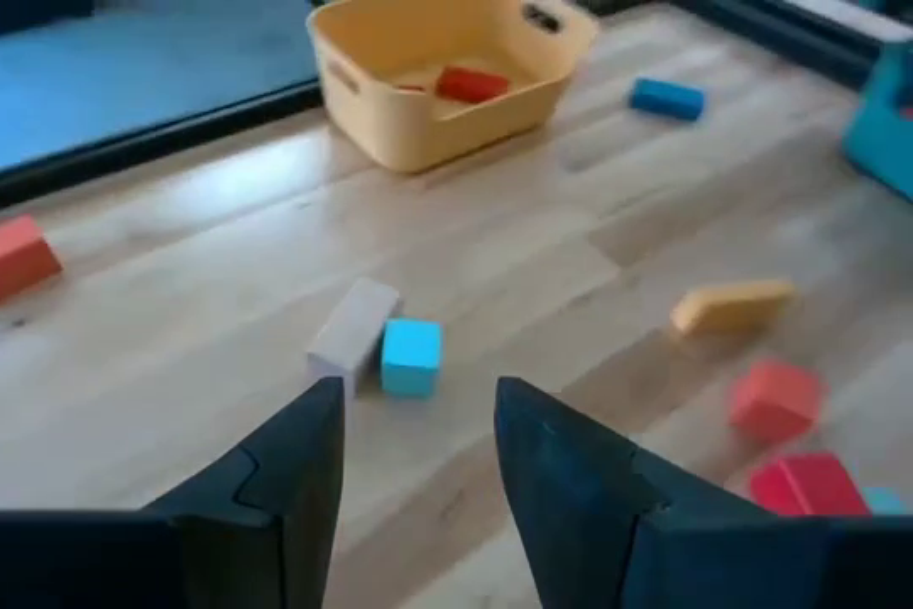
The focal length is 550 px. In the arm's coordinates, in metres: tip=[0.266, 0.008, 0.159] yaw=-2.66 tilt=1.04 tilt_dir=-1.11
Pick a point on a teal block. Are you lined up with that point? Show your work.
Teal block: pixel (408, 366)
Spot straight below the gripper: (384, 601)
Offset right in the image ~ 0.012 m
Offset up in the image ~ 0.104 m
Image right, in the arm's axes = (cos(yaw), sin(yaw)) = (cos(-2.66), sin(-2.66)) = (-0.886, -0.463)
Image up, in the arm's axes = (-sin(yaw), cos(yaw)) = (0.463, -0.886)
Move = offset right * image right + offset up * image up = 0.012 * (-0.886, -0.463) + 0.104 * (0.463, -0.886) = (0.038, -0.098) m
New position = tip + move = (0.266, 0.008) + (0.038, -0.098) = (0.304, -0.090) m
Length of the move = sqrt(0.038**2 + (-0.098)**2) = 0.105 m
Lined up (within 0.02 m)? 0.105 >= 0.02, so no
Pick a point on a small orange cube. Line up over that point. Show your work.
Small orange cube: pixel (2, 261)
Spot straight below the gripper: (384, 601)
Offset right in the image ~ -0.231 m
Offset up in the image ~ 0.175 m
Image right, in the arm's axes = (cos(yaw), sin(yaw)) = (cos(-2.66), sin(-2.66)) = (-0.886, -0.463)
Image up, in the arm's axes = (-sin(yaw), cos(yaw)) = (0.463, -0.886)
Move = offset right * image right + offset up * image up = -0.231 * (-0.886, -0.463) + 0.175 * (0.463, -0.886) = (0.286, -0.048) m
New position = tip + move = (0.266, 0.008) + (0.286, -0.048) = (0.552, -0.040) m
Length of the move = sqrt(0.286**2 + (-0.048)**2) = 0.290 m
Lined up before moving (within 0.02 m)? 0.290 >= 0.02, so no
